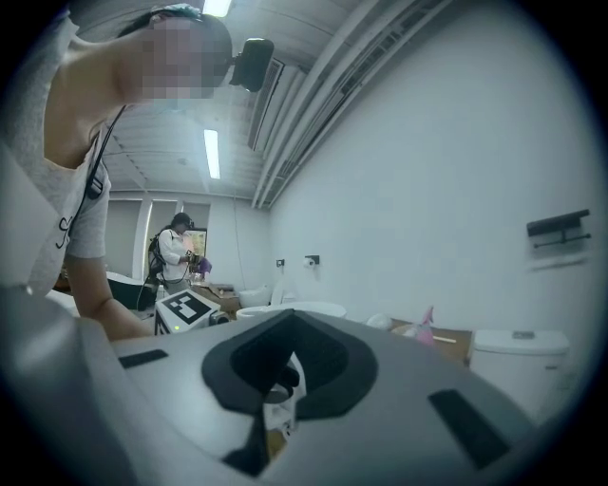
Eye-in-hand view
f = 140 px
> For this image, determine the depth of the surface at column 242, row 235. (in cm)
305.8 centimetres
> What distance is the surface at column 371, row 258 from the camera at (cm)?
90.7 centimetres
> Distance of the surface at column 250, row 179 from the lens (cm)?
259.5 centimetres
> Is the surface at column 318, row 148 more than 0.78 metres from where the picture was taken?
yes
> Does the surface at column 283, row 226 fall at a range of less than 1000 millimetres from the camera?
no
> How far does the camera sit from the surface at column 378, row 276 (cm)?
84.8 centimetres
